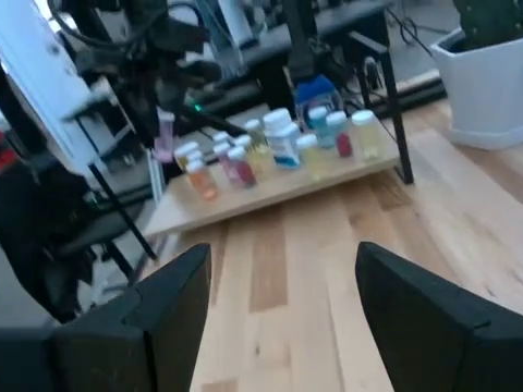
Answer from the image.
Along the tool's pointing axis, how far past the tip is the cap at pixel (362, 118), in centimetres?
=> Around 35.7 centimetres
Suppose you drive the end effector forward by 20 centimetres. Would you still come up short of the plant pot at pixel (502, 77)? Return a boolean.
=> True
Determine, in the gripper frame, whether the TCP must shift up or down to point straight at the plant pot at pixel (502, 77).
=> Up
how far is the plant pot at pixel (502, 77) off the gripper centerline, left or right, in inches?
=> Right 11.1 inches
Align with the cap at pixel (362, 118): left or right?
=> Right
